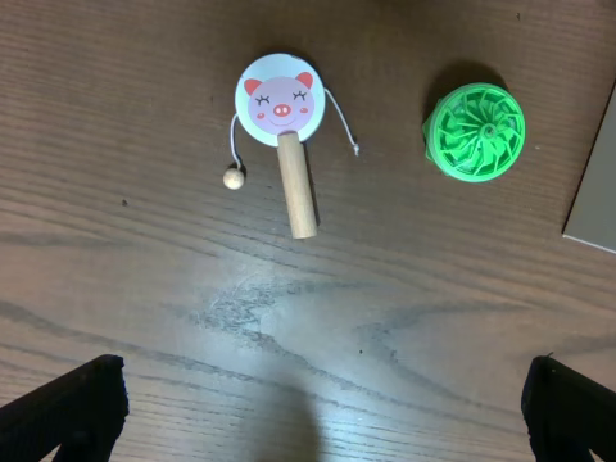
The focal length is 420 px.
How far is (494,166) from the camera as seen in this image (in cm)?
22.0

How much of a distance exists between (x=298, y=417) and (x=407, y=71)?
0.228 m

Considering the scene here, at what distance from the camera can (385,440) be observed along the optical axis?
279 millimetres

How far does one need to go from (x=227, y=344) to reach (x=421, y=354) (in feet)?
0.410

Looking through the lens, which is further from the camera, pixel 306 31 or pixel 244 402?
pixel 244 402

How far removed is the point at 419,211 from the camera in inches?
9.89

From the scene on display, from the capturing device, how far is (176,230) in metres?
0.254

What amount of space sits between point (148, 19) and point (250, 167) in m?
0.098

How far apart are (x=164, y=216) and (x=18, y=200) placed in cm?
8.7

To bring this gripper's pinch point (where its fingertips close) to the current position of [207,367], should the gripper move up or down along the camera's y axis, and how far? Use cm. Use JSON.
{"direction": "down", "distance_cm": 5.4}

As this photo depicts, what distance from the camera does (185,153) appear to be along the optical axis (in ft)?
0.805

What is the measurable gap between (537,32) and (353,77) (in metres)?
0.108

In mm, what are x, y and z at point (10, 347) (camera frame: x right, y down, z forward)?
(-189, 74, 267)

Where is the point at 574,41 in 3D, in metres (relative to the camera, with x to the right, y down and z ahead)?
(0.153, -0.109, 0.233)

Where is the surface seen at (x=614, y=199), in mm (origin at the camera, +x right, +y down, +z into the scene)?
(181, -19, 239)

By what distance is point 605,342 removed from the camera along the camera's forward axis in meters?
0.267

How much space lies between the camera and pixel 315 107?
23.0 centimetres

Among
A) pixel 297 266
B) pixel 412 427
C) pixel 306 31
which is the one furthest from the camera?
pixel 412 427

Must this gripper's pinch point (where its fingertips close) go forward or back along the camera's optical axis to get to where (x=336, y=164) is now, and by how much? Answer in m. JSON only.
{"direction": "forward", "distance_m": 0.151}

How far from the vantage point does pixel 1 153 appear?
24.5cm

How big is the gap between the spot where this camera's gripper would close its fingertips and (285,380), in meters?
0.188

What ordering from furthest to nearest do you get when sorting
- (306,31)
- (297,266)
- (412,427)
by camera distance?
(412,427) → (297,266) → (306,31)

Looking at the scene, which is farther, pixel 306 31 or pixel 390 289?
pixel 390 289

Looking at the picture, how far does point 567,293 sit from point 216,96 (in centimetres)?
24.9

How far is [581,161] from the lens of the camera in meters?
0.246

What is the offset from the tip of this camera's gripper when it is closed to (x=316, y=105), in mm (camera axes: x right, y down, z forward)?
(3, -103, 135)

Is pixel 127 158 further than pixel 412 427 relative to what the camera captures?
No
